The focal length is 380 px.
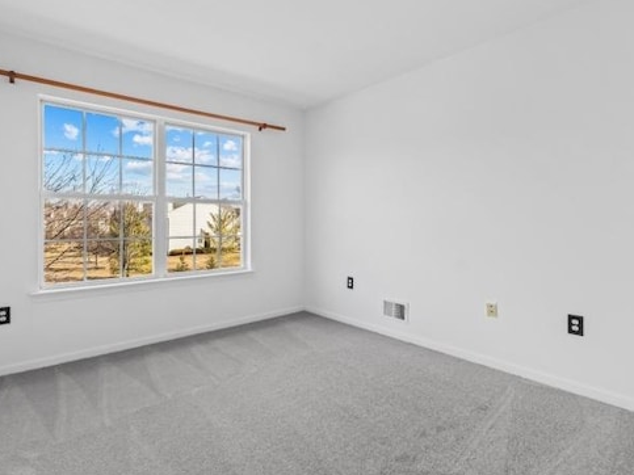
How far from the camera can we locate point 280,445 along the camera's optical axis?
197 cm

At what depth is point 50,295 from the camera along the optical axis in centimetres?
294

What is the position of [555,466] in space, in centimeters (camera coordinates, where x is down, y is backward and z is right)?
(105, -184, 110)

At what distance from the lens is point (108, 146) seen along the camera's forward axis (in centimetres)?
334

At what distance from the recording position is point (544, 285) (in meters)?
2.74

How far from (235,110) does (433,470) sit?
11.7ft

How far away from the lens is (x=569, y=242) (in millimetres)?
2606

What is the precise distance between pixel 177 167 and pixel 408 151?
7.40 feet

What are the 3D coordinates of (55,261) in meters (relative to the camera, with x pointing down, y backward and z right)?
(0.20, -3.09, -2.15)

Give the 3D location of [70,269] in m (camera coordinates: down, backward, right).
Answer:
(0.27, -3.15, -2.07)

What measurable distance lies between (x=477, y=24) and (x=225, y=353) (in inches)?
126

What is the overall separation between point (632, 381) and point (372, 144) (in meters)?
2.73

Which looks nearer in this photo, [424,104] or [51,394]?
[51,394]

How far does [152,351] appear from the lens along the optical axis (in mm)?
3315

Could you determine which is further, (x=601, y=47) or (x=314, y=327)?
(x=314, y=327)

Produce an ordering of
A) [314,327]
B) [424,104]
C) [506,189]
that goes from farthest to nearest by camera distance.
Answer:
[314,327] → [424,104] → [506,189]

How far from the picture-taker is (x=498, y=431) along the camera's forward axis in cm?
212

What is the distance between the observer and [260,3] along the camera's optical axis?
7.91ft

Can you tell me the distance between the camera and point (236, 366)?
2.99m

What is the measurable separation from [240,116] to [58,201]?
1930 mm

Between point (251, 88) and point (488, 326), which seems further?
point (251, 88)

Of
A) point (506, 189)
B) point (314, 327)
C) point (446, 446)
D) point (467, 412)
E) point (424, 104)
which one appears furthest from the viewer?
point (314, 327)

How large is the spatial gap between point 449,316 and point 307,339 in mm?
1302
